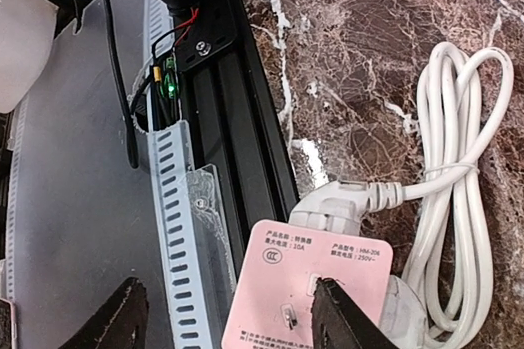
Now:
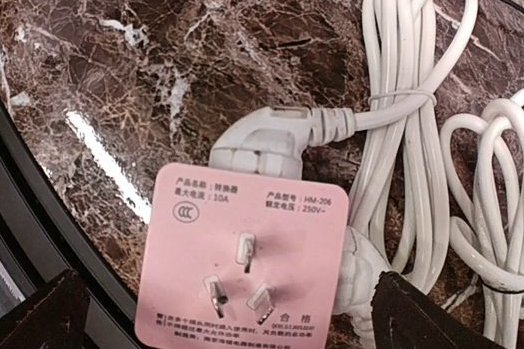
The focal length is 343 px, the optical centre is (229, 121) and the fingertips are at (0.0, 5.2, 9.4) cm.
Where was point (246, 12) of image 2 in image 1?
[503, 132]
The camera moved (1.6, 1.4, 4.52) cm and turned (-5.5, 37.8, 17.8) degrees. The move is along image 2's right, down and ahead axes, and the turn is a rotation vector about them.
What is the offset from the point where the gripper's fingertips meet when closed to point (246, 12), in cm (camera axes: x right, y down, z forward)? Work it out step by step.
Match in image 1: (503, 132)
Lens distortion: too large to triangulate
Depth by eye ~ 17.1 cm
Right of the camera ~ 0.9 cm
Down from the camera ~ -5.6 cm
Offset = (right, down, depth) - fingertips = (0.9, -5.6, 17.1) - (0.0, 5.2, 9.4) = (0.9, -10.8, 7.7) cm
Between the fingers? no
